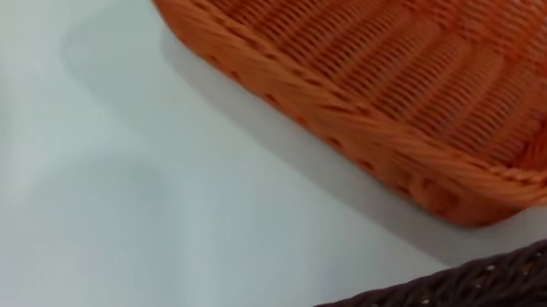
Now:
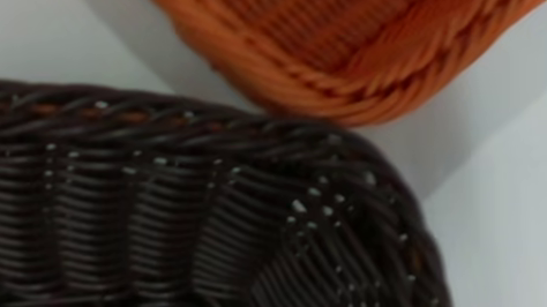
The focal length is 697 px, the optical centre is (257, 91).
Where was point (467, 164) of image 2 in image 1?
out of view
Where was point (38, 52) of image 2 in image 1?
[269, 204]
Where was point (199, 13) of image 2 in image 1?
[414, 141]
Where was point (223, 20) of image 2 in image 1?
[431, 144]
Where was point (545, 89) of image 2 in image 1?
out of view
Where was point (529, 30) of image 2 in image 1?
out of view
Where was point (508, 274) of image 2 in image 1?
out of view
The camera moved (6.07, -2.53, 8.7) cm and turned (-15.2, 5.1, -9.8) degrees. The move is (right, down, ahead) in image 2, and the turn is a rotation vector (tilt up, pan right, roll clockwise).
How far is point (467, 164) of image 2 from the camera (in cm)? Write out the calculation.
Same point in image 1: out of view, so can't triangulate
Depth by eye ≈ 31.0 cm
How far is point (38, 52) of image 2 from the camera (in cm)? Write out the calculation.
Same point in image 1: (269, 204)
Lens distortion: small
Without the rotation = (269, 204) rotated by (15.2, -5.1, 9.8) degrees = (203, 14)
Disparity in x = 203 - 38 = 165 px
Pixels from centre = 203 - 257 = -54 px
Depth = (focal length · move right - pixels from centre · move ahead) / disparity = (697 · 6.07 - (-54) · 8.7) / 165 = (4230.79 - (-469.8)) / 165 = 4700.59 / 165 = 28.5 cm
